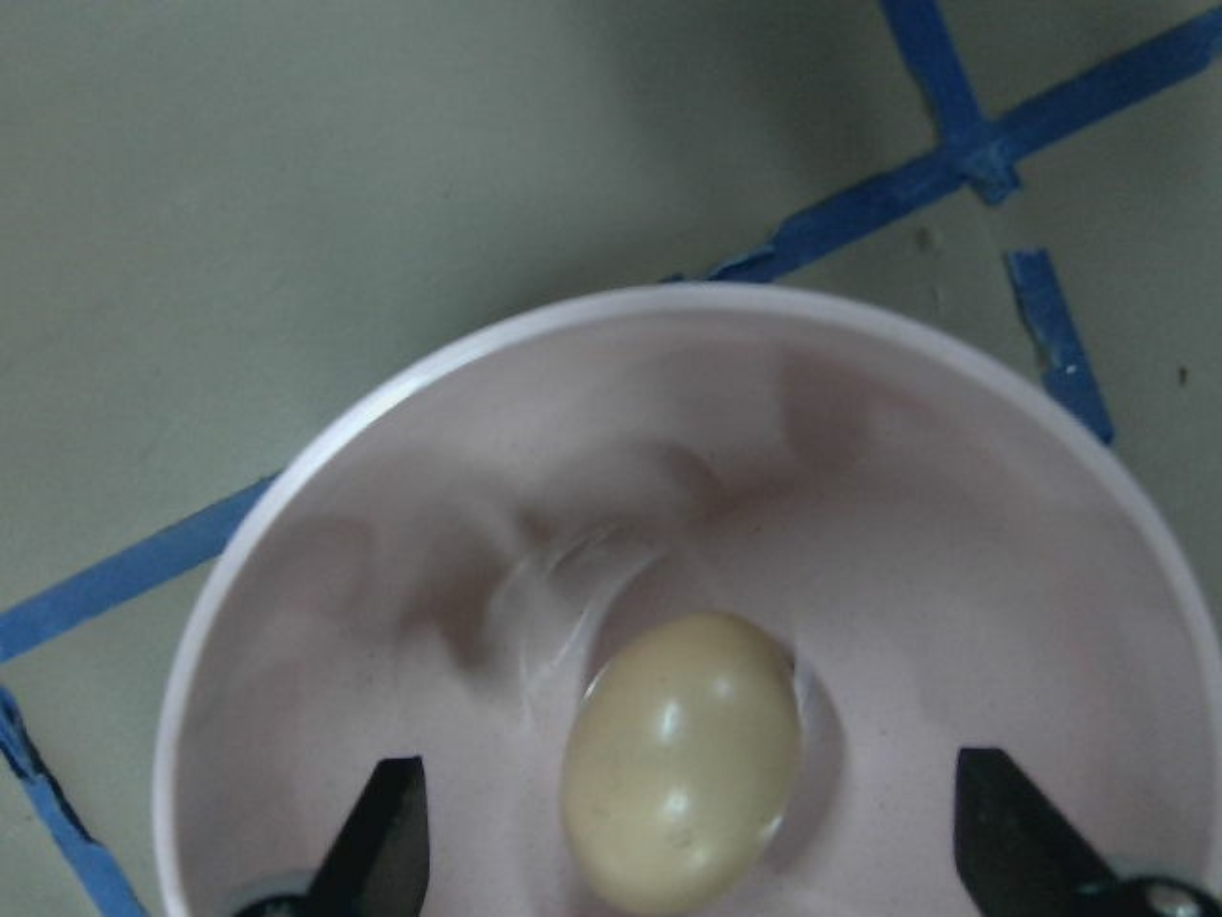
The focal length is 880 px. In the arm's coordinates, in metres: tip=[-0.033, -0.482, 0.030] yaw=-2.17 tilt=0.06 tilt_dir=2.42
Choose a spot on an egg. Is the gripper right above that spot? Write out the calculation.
Egg: pixel (682, 755)
Going straight down, the gripper lands at: (684, 778)
Gap right in the image ≈ -0.001 m
Gap up in the image ≈ 0.007 m
Image right, in the arm's axes = (cos(yaw), sin(yaw)) = (cos(-2.17), sin(-2.17)) = (-0.564, -0.826)
Image up, in the arm's axes = (-sin(yaw), cos(yaw)) = (0.826, -0.564)
Move = gap right × image right + gap up × image up = -0.001 × (-0.564, -0.826) + 0.007 × (0.826, -0.564) = (0.006, -0.003) m
New position = tip + move = (-0.033, -0.482) + (0.006, -0.003) = (-0.027, -0.485) m
Length of the move = √(0.006² + (-0.003)²) = 0.007 m
Lined up (within 0.02 m)? 0.007 < 0.02, so yes
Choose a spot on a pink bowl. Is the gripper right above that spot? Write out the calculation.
Pink bowl: pixel (862, 478)
Going straight down, the gripper lands at: (684, 778)
Gap right in the image ≈ 0.032 m
Gap up in the image ≈ 0.054 m
Image right, in the arm's axes = (cos(yaw), sin(yaw)) = (cos(-2.17), sin(-2.17)) = (-0.564, -0.826)
Image up, in the arm's axes = (-sin(yaw), cos(yaw)) = (0.826, -0.564)
Move = gap right × image right + gap up × image up = 0.032 × (-0.564, -0.826) + 0.054 × (0.826, -0.564) = (0.027, -0.057) m
New position = tip + move = (-0.033, -0.482) + (0.027, -0.057) = (-0.006, -0.539) m
Length of the move = √(0.027² + (-0.057)²) = 0.063 m
Lined up (within 0.02 m)? 0.063 ≥ 0.02, so no
